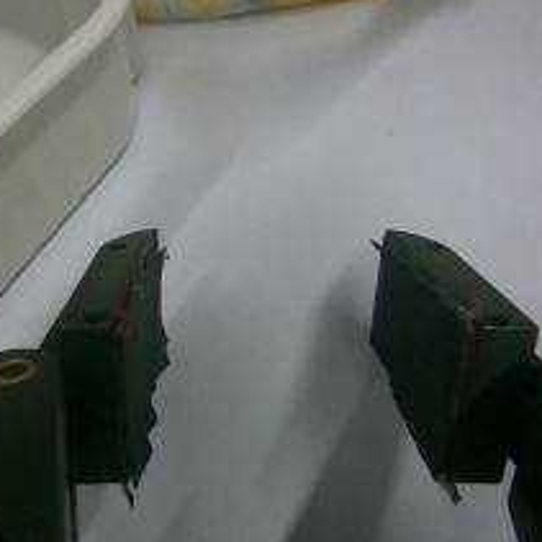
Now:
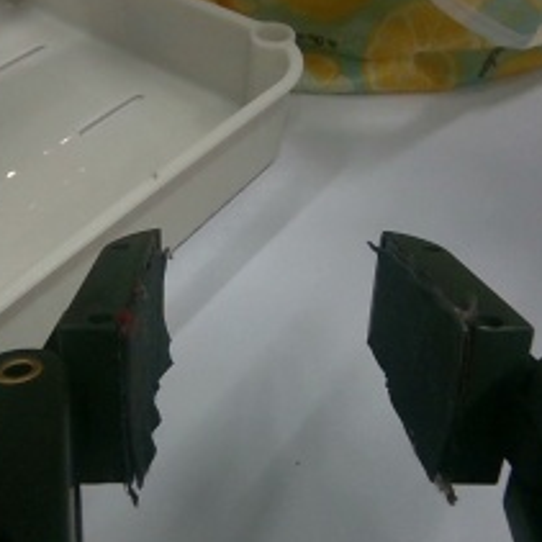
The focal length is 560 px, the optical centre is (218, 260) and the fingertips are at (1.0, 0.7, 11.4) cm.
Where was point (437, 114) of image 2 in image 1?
[388, 24]
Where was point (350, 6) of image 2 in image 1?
out of view
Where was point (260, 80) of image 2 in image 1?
[75, 10]
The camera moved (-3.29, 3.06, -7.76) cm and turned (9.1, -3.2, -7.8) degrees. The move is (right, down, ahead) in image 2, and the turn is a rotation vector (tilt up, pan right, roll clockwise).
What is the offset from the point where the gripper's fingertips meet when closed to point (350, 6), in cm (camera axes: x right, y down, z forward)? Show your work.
Same point in image 1: out of view, so can't triangulate
Depth: about 22.5 cm
Right of the camera = (x - centre x) * depth / focal length = (350 - 218) * 22.5 / 560 = 5.3 cm
Down from the camera = (y - centre y) * depth / focal length = (6 - 260) * 22.5 / 560 = -10.2 cm
From the fingertips = (right, down, depth) - fingertips = (5.3, -10.2, 22.5) - (1.0, 0.7, 11.4) = (4.3, -10.9, 11.1) cm
Would the fingertips close on that exact spot? no
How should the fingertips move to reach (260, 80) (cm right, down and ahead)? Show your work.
Same point in image 1: (75, 10)
Lens distortion: small
With the camera's turn undone = (75, 10) rotated by (-9.1, 3.2, 7.8) degrees = (142, 99)
Parallax in x = 142 - 260 = -118 px
Pixels from centre = 142 - 218 = -76 px
Depth = (focal length * move right - pixels from centre * move ahead) / parallax = (560 * (-3.29) - (-76) * (-7.76)) / (-118) = (-1842.4 - 589.76) / (-118) = -2432.16 / (-118) = 20.6 cm
Right of the camera = (x - centre x) * depth / focal length = (260 - 218) * 20.6 / 560 = 1.5 cm
Down from the camera = (y - centre y) * depth / focal length = (80 - 260) * 20.6 / 560 = -6.6 cm
From the fingertips = (right, down, depth) - fingertips = (1.5, -6.6, 20.6) - (1.0, 0.7, 11.4) = (0.5, -7.3, 9.2) cm
Would the fingertips close on that exact spot? no
